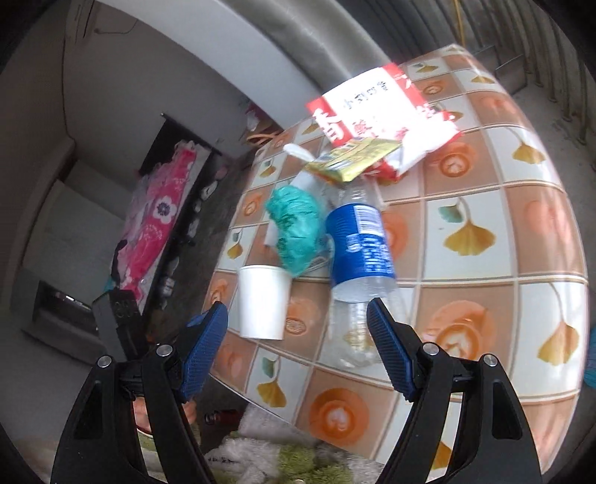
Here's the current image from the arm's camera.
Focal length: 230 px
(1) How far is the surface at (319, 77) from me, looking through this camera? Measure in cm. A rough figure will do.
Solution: I'd say 70 cm.
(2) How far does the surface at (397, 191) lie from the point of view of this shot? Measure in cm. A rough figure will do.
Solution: 26 cm from the camera.
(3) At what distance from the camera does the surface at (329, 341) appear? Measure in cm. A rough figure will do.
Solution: The depth is 24 cm.
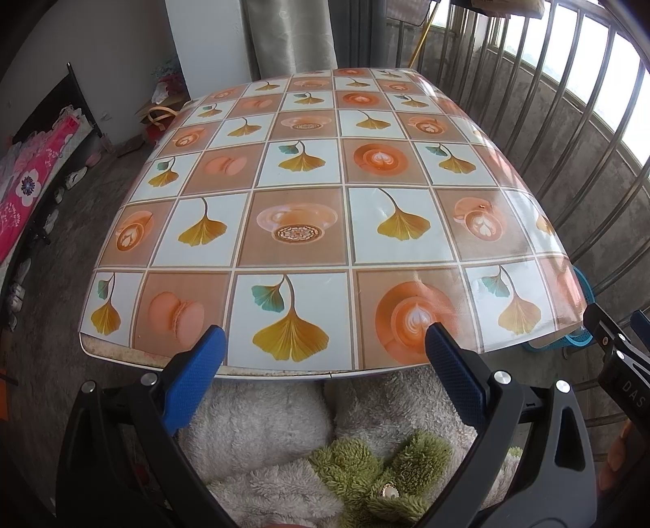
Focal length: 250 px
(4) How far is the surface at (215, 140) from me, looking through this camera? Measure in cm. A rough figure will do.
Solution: I'd say 33 cm.
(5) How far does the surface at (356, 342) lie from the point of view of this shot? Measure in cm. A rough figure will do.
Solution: 17 cm from the camera.
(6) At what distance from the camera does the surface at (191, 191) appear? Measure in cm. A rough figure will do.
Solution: The depth is 27 cm.
